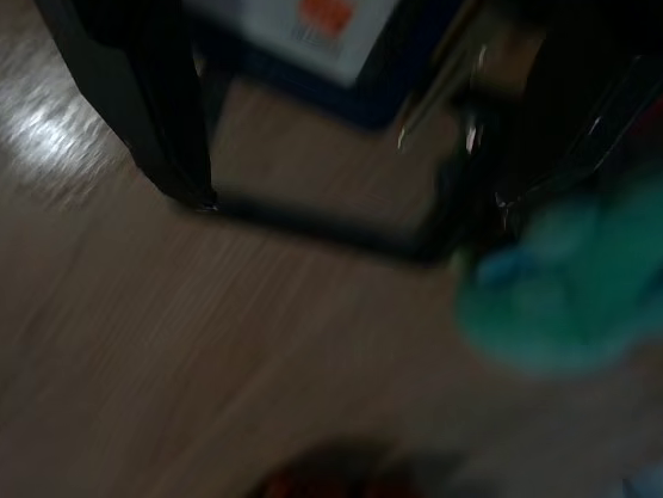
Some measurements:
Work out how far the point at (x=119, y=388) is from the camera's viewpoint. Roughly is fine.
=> ~22 cm
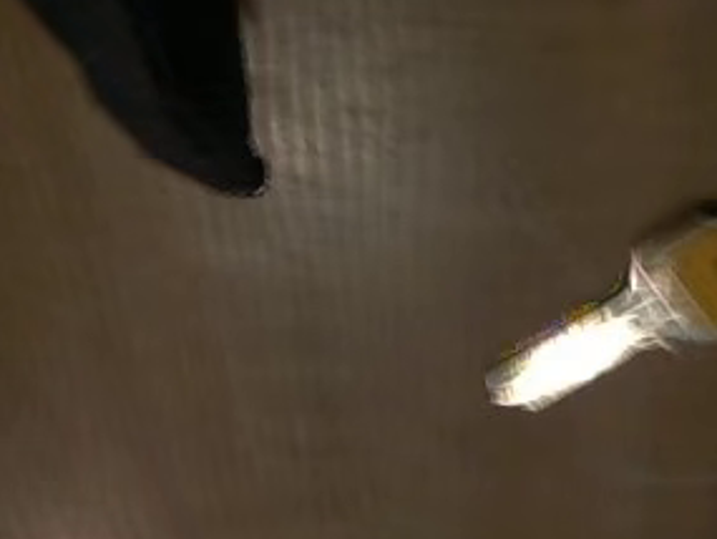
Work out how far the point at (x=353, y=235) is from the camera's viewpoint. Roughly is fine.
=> ~15 cm
